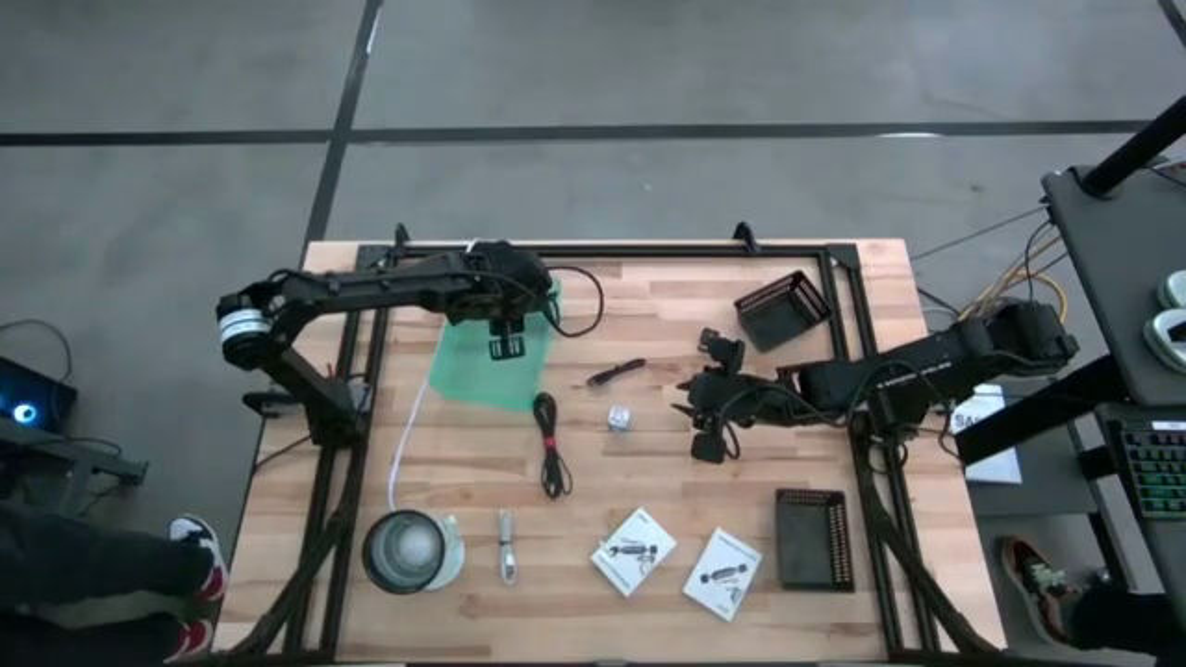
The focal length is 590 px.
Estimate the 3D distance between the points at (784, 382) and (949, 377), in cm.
23.1
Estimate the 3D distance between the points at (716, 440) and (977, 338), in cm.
36.1
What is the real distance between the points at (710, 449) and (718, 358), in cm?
13.6
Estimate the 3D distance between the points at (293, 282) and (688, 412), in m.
0.579
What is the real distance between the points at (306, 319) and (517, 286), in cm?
26.9
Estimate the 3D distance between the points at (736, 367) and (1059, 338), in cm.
39.8
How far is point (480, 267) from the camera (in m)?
0.808
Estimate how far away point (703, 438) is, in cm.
86.8
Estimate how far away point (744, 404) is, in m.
0.761
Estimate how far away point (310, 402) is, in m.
0.867
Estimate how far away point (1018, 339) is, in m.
0.701
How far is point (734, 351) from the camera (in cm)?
91.2
